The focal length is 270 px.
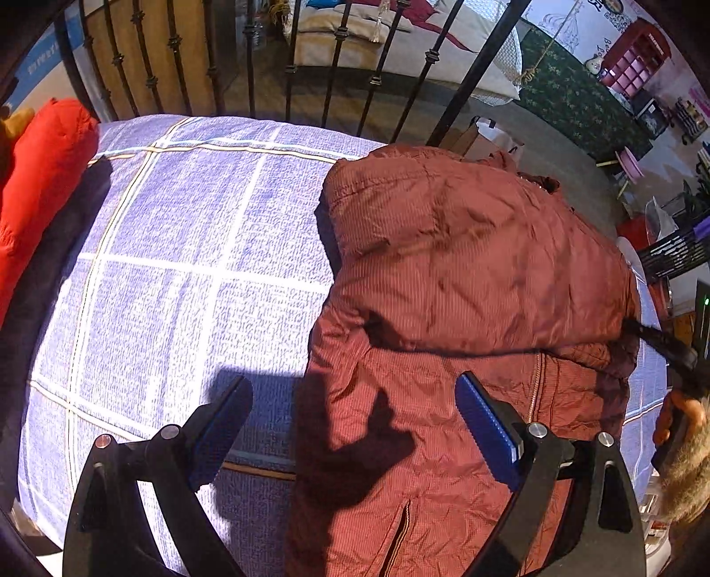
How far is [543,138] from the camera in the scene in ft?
4.346

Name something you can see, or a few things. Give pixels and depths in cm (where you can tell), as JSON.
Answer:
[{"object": "blue checked bedsheet", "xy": [185, 249], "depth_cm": 20.9}, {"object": "black iron bed rail", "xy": [337, 57]}, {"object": "jacket", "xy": [465, 275]}, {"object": "red garment", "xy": [40, 177]}]

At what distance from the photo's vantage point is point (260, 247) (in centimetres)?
22.6

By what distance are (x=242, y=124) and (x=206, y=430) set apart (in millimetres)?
337

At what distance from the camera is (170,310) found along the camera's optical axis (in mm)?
192

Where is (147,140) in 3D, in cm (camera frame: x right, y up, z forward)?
(-27.0, 20.3, 23.2)

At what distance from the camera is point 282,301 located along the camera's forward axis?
21.7 cm

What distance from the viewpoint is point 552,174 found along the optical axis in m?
1.196

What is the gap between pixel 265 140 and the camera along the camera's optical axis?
0.263m

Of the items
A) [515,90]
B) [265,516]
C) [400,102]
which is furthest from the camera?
[400,102]

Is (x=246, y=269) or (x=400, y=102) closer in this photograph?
(x=246, y=269)

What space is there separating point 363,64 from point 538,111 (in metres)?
1.651

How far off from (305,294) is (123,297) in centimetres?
17.7

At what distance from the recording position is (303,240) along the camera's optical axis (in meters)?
0.236

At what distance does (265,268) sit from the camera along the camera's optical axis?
222 millimetres

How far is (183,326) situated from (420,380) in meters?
0.197

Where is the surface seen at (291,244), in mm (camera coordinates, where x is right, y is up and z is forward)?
(-55, 46, 233)

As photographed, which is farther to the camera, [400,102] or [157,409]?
[400,102]
